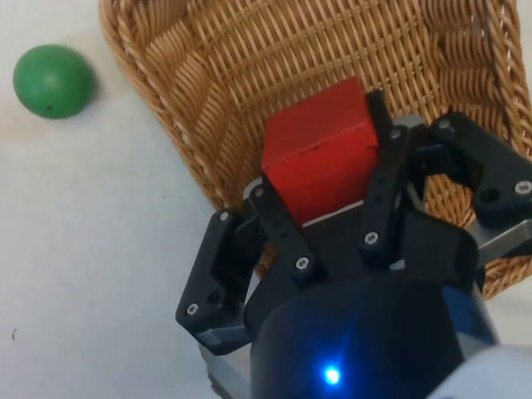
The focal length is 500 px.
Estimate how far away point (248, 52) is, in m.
0.312
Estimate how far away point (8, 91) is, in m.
0.328
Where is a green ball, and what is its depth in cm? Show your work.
Location: (52, 81)
Endpoints: (27, 108), (80, 54)
Span in pixels = sqrt((80 - 27)^2 + (108 - 54)^2) = 76 px
True span: about 4.4 cm
Distance from the camera = focal length * true span / span in pixels = 500 * 4.4 / 76 = 28.9 cm
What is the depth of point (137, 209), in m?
0.384
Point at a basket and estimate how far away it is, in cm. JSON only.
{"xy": [249, 75], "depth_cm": 32.0}
